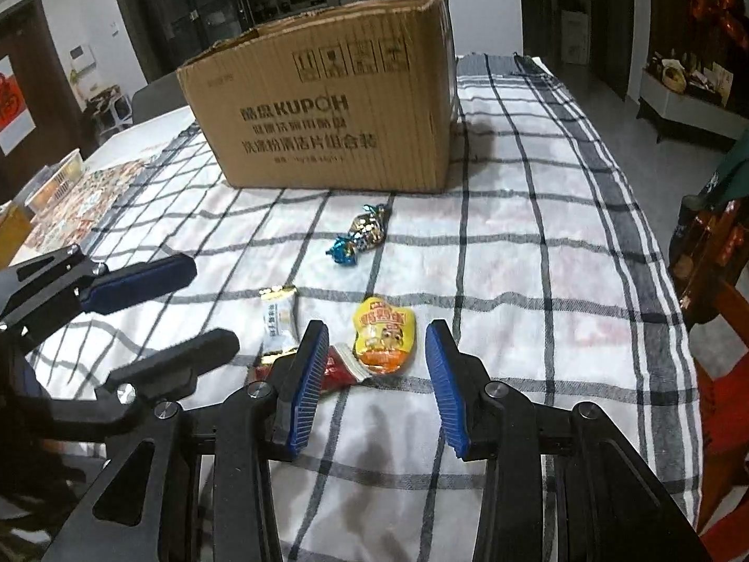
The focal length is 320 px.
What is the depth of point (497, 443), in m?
0.06
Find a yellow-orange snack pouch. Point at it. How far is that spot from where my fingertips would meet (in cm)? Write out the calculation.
Where the fingertips would meet: pixel (379, 330), depth ≈ 12.9 cm
Yellow-orange snack pouch: pixel (385, 334), depth ≈ 16.5 cm
Forward = object depth − fingertip depth = 16.5 − 12.9 = 3.6 cm
Right of the fingertips ≈ 0.3 cm
Down from the fingertips ≈ 1.2 cm
Total distance = √(forward² + right² + down²) = √(3.6² + 0.3² + 1.2²) = 3.8 cm
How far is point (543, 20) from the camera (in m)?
2.35
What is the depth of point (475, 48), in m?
1.15
